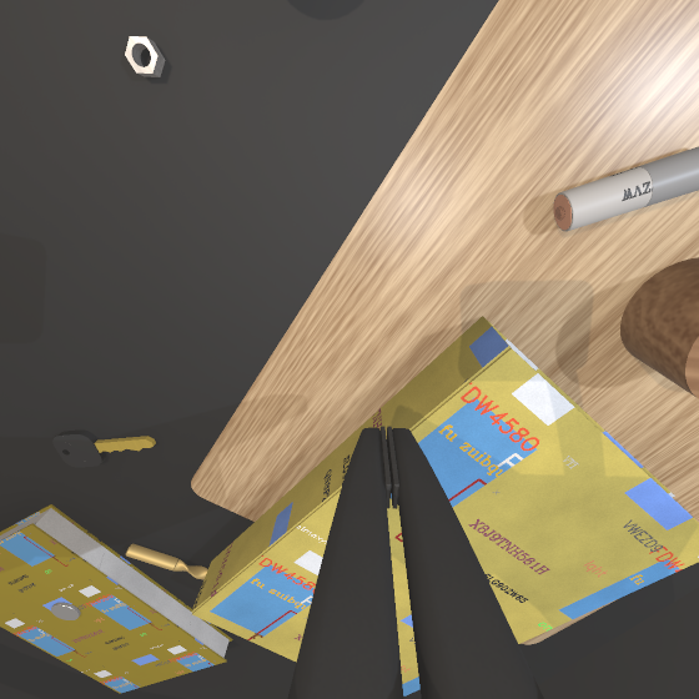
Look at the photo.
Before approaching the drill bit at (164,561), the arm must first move 14 centimeters to the left and 15 centimeters down.
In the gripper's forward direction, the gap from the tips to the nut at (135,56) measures 4 centimeters.
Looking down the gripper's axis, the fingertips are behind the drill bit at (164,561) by 5 centimeters.
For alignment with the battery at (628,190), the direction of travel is right.
